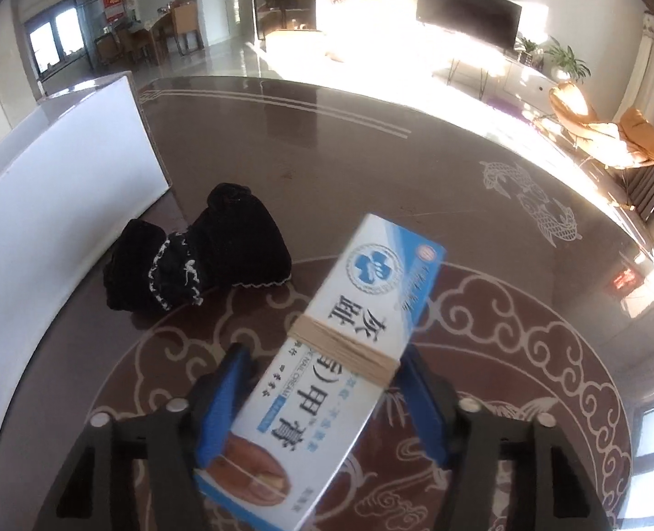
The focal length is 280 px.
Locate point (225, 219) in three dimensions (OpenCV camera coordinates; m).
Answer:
(-0.045, -0.021, 0.120)

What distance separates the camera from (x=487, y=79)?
5.500 feet

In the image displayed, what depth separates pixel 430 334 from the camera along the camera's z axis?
0.425ft

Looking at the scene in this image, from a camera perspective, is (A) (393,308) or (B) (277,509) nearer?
(B) (277,509)

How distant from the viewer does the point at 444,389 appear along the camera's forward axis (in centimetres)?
8.2

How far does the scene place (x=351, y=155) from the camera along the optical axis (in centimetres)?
21.2

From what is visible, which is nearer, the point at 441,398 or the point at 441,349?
the point at 441,398

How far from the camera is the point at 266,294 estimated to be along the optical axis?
141mm

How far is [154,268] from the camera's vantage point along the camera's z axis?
4.08 inches

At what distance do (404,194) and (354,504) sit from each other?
7.23 inches

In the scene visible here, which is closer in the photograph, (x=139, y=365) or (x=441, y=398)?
(x=441, y=398)

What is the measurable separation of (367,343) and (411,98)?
1999 millimetres

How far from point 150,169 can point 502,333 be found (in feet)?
0.81

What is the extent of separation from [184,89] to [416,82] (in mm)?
2122

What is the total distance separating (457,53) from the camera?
166.0cm

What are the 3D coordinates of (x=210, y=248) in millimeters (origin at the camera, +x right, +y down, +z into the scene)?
(-51, -8, 116)

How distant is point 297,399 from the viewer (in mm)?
88

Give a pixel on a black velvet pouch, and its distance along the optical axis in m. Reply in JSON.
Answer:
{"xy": [206, 260], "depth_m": 0.116}
